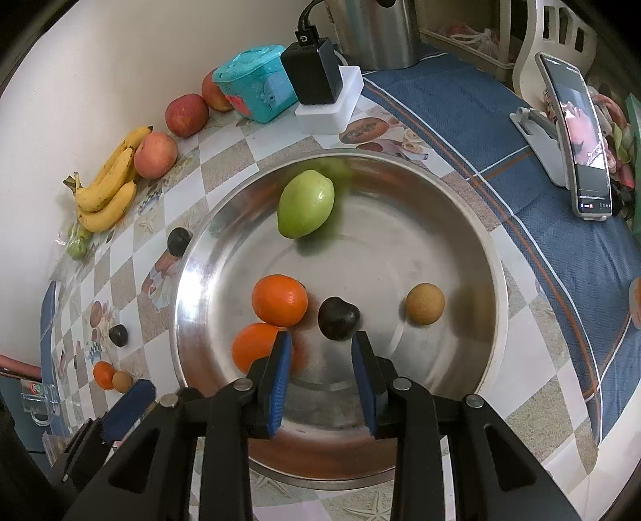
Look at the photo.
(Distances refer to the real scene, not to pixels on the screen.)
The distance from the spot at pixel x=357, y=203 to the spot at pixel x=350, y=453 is 0.180 m.
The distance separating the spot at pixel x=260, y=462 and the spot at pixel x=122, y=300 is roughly 0.262 m.
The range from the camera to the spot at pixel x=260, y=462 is 0.119 m.
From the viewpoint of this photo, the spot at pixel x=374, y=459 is 0.113 m away.
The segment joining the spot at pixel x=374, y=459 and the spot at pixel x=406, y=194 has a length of 0.177 m.
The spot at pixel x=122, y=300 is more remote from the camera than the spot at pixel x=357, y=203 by 0.054 m.
